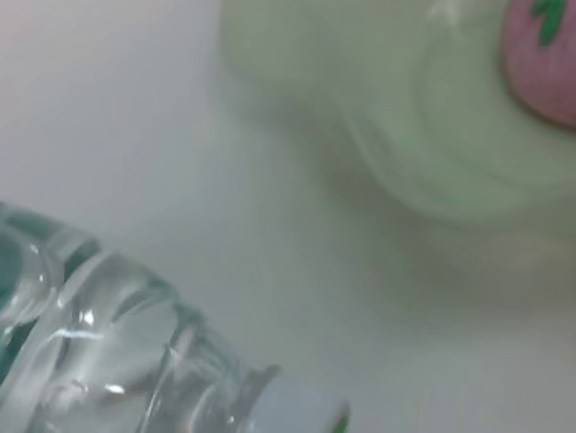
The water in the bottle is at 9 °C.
Find the distance between the bottle at (31, 343) and the camera. I need it in centimetres. Leave out the unit.
19.5
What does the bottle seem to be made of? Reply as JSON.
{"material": "clear plastic"}
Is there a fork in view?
No, there's no fork.
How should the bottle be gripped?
Grip it gently around the body so the thin walls don't get crushed.
Assess if the point at (347, 262) is at a larger distance from the camera than the point at (46, 60).
no
Straight-line distance, the bottle at (31, 343) to the point at (347, 262), in centimetres? Leave out the unit.
10.8
Report the depth value at the point at (546, 231). I need it in centimetres. Leave out the unit.
27.3
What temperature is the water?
9 °C
